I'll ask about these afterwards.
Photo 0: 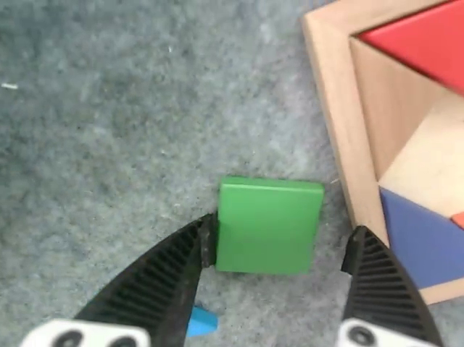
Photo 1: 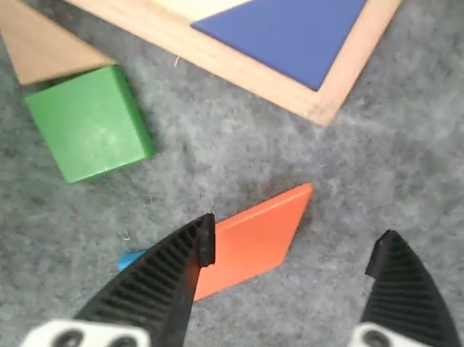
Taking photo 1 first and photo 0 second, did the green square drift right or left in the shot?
Right

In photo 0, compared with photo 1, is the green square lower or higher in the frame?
Lower

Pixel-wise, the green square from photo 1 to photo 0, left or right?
Right

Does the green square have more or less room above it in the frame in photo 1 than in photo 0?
Less

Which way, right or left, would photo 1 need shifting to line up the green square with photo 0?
Right

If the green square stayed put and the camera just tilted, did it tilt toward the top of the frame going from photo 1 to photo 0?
Yes

